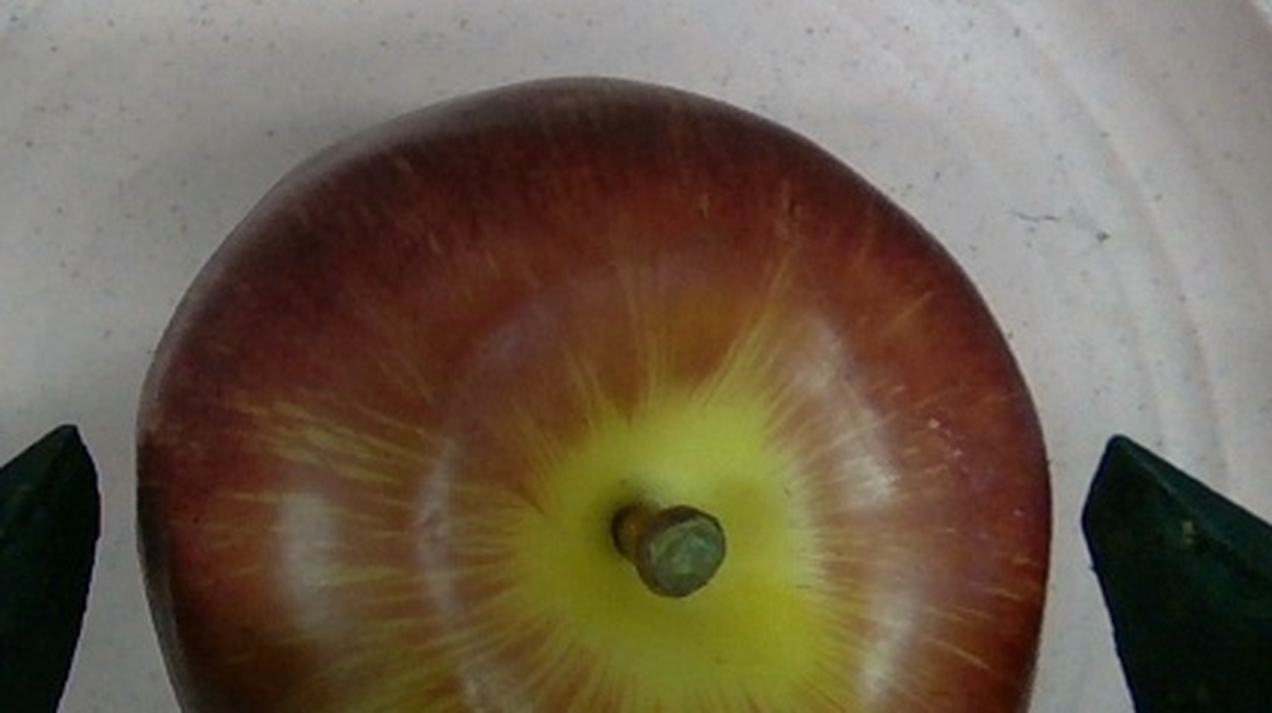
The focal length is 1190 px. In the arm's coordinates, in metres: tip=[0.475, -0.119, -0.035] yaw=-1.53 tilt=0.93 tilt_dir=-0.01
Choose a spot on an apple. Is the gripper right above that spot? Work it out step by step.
Apple: at (595, 458)
Where the gripper would land: (590, 477)
Error right in the image ≈ -0.004 m
Error up in the image ≈ -0.004 m
Image right, in the arm's axes = (cos(yaw), sin(yaw)) = (cos(-1.53), sin(-1.53)) = (0.041, -0.999)
Image up, in the arm's axes = (-sin(yaw), cos(yaw)) = (0.999, 0.041)
Move = error right × image right + error up × image up = -0.004 × (0.041, -0.999) + (-0.004) × (0.999, 0.041) = (-0.004, 0.004) m
Goal = tip + move = (0.475, -0.119) + (-0.004, 0.004) = (0.471, -0.115) m
Distance to move = √((-0.004)² + 0.004²) = 0.006 m
Lined up (within 0.02 m)? 0.006 < 0.02, so yes
